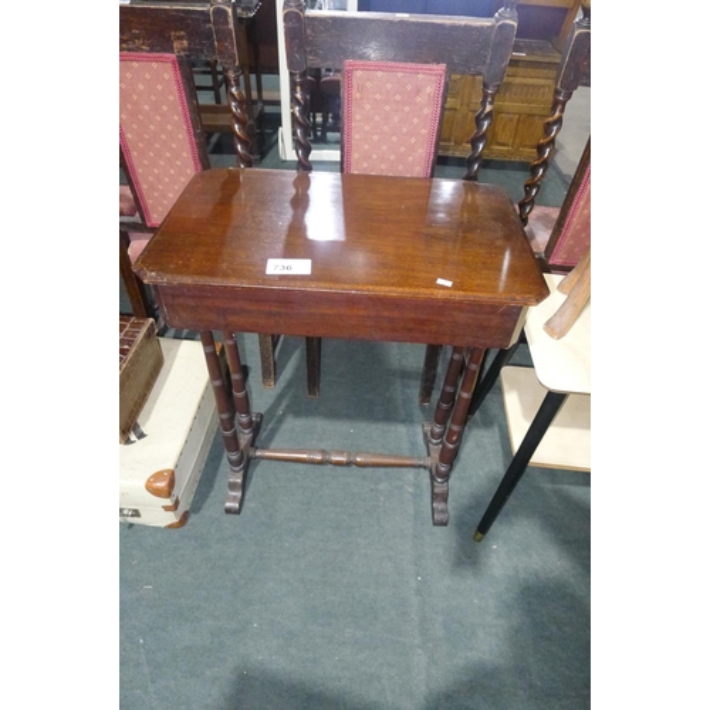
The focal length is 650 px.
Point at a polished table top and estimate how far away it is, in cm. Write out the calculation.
Pixel: (347, 257)
Endpoints: (145, 249), (537, 269)
Span in the image = √((537 - 145)² + (269 - 249)²) = 393 px
Real span ≈ 58.8 cm
Depth = focal length × real span / span in the image = 650 × 58.8 / 393 = 97.3 cm
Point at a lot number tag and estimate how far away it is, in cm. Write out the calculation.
Pixel: (288, 266)
Endpoints: (267, 266), (310, 266)
Span in the image = 310 - 267 = 43 px
Real span ≈ 6.1 cm
Depth = focal length × real span / span in the image = 650 × 6.1 / 43 = 92.2 cm
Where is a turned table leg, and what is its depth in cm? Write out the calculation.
Pixel: (452, 428)
Endpoints: (435, 524), (472, 348)
Span in the image = √((472 - 435)² + (524 - 348)²) = 180 px
Real span ≈ 34.2 cm
Depth = focal length × real span / span in the image = 650 × 34.2 / 180 = 123.5 cm
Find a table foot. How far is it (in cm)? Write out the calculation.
Pixel: (435, 482)
Endpoints: (428, 422), (443, 524)
Span in the image = √((443 - 428)² + (524 - 422)²) = 103 px
Real span ≈ 20.9 cm
Depth = focal length × real span / span in the image = 650 × 20.9 / 103 = 131.9 cm
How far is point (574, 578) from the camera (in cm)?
125.4
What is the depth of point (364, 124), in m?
1.18
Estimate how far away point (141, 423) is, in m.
1.26
